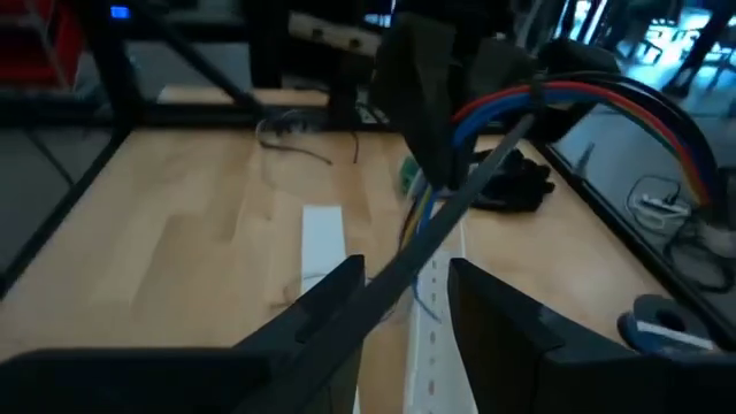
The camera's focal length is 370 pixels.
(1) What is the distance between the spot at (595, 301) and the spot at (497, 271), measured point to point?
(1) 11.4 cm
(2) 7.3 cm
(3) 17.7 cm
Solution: (1)
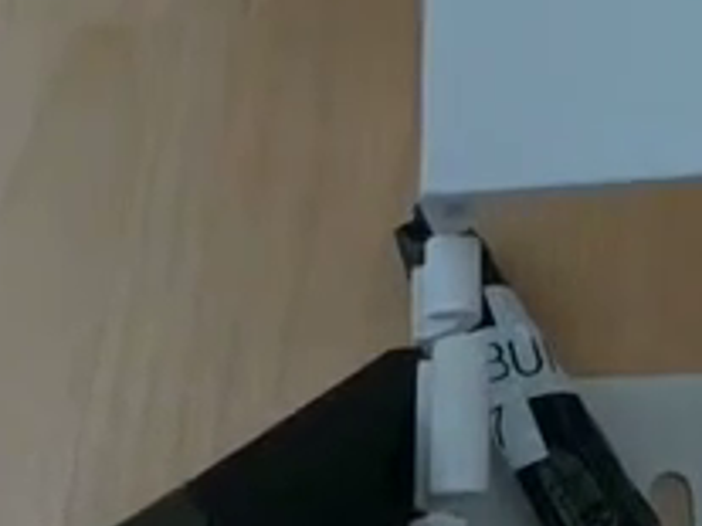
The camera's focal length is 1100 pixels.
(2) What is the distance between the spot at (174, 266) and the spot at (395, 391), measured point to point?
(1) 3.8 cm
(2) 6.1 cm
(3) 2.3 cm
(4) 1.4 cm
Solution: (2)
